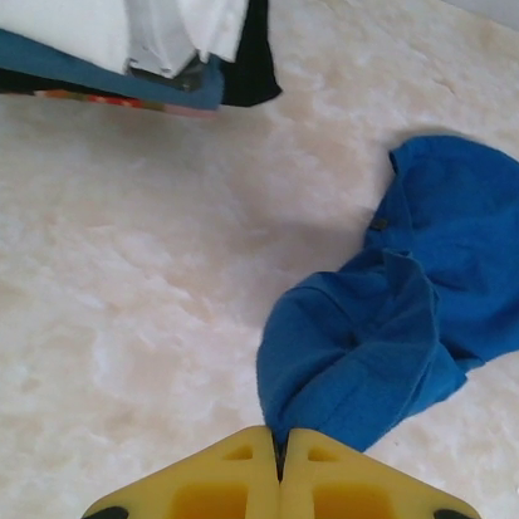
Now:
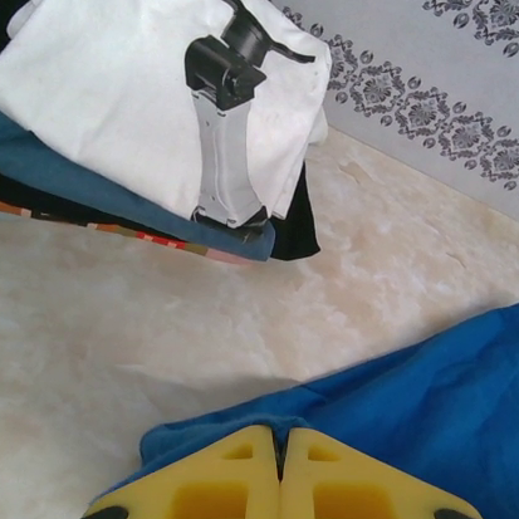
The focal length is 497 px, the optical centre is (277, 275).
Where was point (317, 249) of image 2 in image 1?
[278, 90]
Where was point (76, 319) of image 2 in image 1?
[43, 189]
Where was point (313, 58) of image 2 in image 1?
out of view
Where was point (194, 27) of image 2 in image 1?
out of view
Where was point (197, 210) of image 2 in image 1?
[129, 63]
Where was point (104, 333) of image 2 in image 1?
[72, 199]
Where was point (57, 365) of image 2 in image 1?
[31, 232]
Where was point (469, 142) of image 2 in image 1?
out of view
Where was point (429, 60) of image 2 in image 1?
out of view
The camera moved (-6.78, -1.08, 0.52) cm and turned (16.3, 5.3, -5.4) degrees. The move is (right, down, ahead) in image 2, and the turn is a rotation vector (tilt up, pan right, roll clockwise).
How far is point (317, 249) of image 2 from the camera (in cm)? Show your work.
Same point in image 1: (278, 90)
Lens distortion: small
Corrected for the turn = (278, 90) rotated by (-16.3, -5.3, 5.4) degrees = (243, 238)
Parallax in x = 243 - 317 = -74 px
Pixels from centre = 243 - 277 = -34 px
Depth = (focal length * move right - pixels from centre * move ahead) / parallax = (497 * (-6.78) - (-34) * 0.52) / (-74) = (-3369.66 - (-17.68)) / (-74) = -3351.98 / (-74) = 45.3 cm
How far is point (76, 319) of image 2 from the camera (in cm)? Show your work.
Same point in image 1: (43, 189)
Lens distortion: small
Corrected for the turn = (43, 189) rotated by (-16.3, -5.3, 5.4) degrees = (-9, 306)
Parallax in x = -9 - 76 = -85 px
Pixels from centre = -9 - 277 = -286 px
Depth = (focal length * move right - pixels from centre * move ahead) / parallax = (497 * (-6.78) - (-286) * 0.52) / (-85) = (-3369.66 - (-148.72)) / (-85) = -3220.94 / (-85) = 37.9 cm
